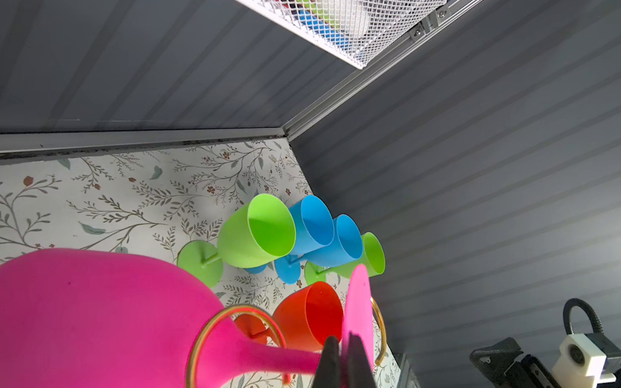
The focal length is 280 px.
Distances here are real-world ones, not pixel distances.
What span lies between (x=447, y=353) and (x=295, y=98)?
30.61 inches

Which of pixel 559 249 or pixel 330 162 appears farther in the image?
pixel 330 162

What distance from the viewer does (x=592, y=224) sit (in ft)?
1.753

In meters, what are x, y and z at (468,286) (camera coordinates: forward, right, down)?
(0.690, 0.419, 0.229)

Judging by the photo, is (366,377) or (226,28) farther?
(226,28)

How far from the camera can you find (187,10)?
318 mm

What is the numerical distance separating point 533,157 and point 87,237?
80.2 centimetres

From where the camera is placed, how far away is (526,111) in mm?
558

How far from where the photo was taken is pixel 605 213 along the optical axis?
520 millimetres

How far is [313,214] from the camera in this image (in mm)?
499

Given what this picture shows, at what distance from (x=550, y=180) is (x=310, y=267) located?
0.571 meters

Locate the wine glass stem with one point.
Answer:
(279, 363)

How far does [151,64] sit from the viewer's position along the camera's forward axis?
37.1 centimetres

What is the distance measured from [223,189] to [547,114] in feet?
2.264

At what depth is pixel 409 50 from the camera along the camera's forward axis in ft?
2.130

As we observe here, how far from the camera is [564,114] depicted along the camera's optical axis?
0.526 m

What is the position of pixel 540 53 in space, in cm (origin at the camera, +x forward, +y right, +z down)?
(52.9, 48.3, -27.6)

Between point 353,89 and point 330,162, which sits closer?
point 353,89
